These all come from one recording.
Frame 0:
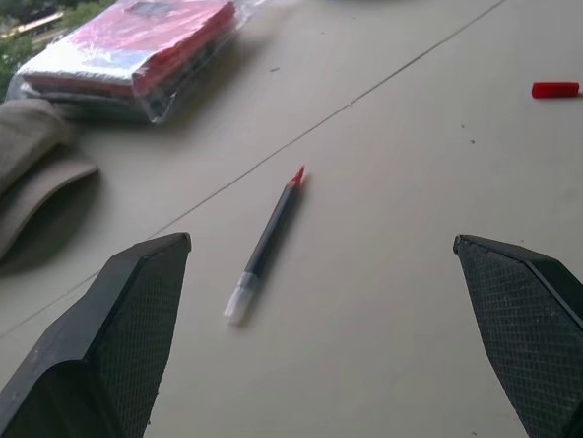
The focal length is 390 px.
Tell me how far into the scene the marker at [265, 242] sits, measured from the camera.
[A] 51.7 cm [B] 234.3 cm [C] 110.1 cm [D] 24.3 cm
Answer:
D
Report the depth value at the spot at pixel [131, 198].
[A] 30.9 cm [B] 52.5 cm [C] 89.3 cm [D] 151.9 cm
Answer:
A
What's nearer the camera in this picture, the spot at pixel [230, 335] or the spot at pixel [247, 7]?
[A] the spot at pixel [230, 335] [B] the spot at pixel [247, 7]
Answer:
A
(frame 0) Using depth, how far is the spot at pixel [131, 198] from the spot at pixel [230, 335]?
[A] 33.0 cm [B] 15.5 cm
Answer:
B
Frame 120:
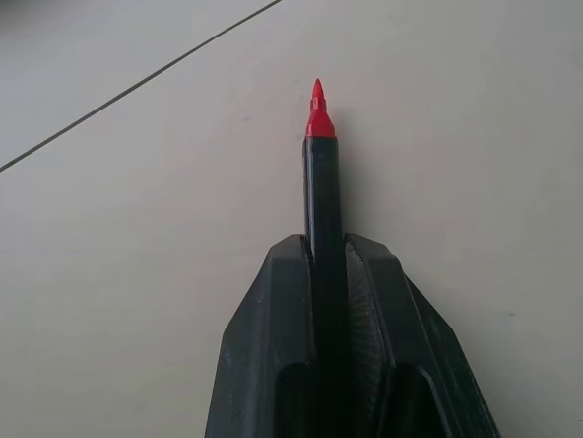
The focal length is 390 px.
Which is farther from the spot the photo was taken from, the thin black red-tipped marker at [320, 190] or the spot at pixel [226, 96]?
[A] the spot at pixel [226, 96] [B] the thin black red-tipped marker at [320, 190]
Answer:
A
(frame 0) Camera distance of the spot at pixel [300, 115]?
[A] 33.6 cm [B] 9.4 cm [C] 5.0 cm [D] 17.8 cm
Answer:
A
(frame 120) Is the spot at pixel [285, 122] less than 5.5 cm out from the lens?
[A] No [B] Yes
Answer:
A
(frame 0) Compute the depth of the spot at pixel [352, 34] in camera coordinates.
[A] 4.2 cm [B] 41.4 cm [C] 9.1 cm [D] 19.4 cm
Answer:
B
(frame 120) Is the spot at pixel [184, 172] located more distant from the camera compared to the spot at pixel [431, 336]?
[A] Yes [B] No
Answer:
A
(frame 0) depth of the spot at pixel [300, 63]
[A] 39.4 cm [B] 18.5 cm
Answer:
A
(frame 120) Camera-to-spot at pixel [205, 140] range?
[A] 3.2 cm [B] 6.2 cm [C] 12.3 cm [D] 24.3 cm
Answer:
C
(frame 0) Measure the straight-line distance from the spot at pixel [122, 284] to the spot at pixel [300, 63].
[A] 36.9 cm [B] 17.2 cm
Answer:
A
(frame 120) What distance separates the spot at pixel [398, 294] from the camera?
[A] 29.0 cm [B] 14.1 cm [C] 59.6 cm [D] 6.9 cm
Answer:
D
